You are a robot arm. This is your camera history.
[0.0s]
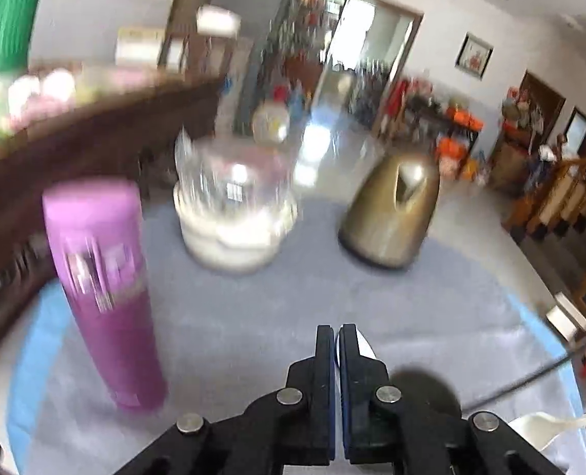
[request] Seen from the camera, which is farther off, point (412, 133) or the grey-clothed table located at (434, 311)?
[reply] point (412, 133)
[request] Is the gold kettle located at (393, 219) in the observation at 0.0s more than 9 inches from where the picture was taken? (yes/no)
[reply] yes
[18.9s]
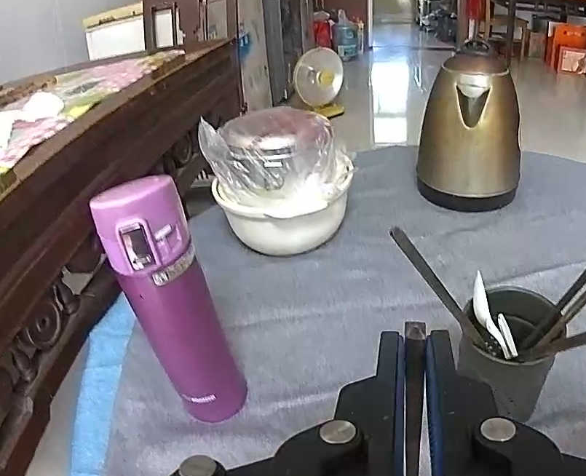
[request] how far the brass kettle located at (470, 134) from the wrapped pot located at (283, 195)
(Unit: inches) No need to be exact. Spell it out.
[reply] ten inches
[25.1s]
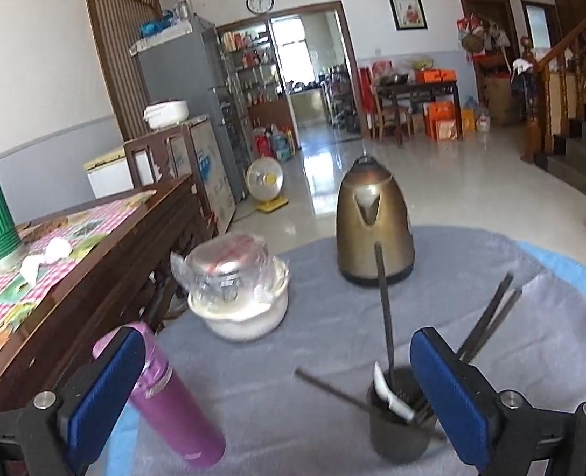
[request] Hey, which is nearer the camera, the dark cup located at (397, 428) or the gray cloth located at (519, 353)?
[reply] the dark cup
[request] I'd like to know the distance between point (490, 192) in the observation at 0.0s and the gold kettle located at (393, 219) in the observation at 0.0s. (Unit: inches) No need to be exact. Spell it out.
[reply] one hundred sixty-nine inches
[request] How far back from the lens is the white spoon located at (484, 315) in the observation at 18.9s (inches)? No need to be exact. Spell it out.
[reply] twelve inches
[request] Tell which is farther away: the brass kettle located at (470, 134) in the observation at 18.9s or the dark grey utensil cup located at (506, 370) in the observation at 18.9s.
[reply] the brass kettle
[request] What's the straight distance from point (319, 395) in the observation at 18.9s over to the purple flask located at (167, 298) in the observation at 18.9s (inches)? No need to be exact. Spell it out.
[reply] seven inches
